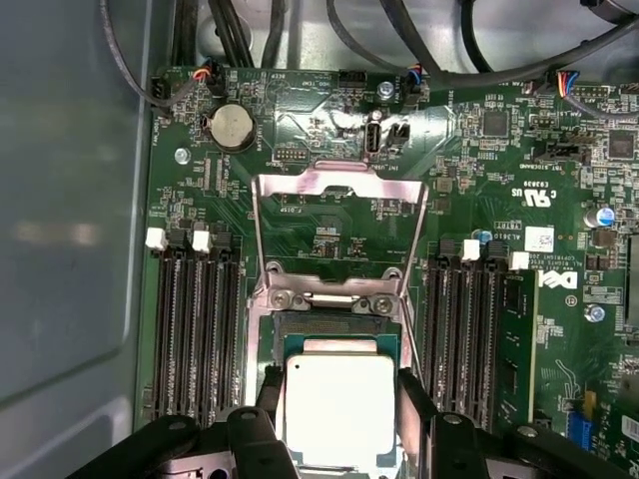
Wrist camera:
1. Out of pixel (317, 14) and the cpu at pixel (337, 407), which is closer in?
the cpu at pixel (337, 407)
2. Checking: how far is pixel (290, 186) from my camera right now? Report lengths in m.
0.139 m
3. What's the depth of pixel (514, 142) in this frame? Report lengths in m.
0.184 m
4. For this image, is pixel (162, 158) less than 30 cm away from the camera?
yes
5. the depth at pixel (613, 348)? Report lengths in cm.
18.1 cm
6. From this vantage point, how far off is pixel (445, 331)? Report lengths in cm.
18.1 cm
